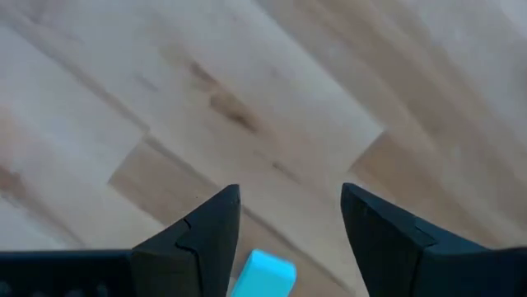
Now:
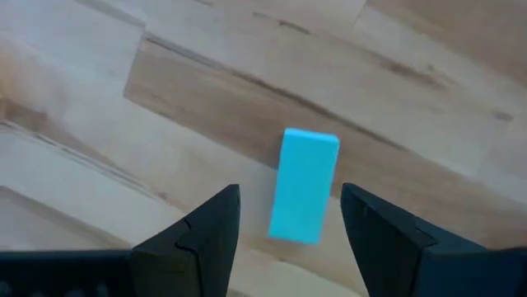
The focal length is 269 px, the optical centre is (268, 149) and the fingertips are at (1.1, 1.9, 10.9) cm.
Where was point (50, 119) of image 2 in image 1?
[22, 183]
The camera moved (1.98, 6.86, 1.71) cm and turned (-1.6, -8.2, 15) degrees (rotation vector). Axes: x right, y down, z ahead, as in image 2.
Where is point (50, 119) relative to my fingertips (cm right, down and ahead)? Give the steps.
Same point in image 1: (22, 183)
Lens distortion: small
Without the rotation = (22, 183) rotated by (1.6, 8.2, -15) degrees = (99, 223)
Disparity in y = 223 − 119 = 104 px
Pixels from centre = 223 − 149 = 74 px
Depth = (focal length × move down − pixels from centre × move ahead) / disparity = (269 × 6.86 − 74 × 1.71) / 104 = (1845.34 − 126.54) / 104 = 1718.8 / 104 = 16.5 cm
Right of the camera ≈ -13.6 cm
Down from the camera ≈ -1.9 cm
Offset = (right, down, depth) − fingertips = (-13.6, -1.9, 16.5) − (1.1, 1.9, 10.9) = (-14.7, -3.8, 5.6) cm
Between the fingers? no
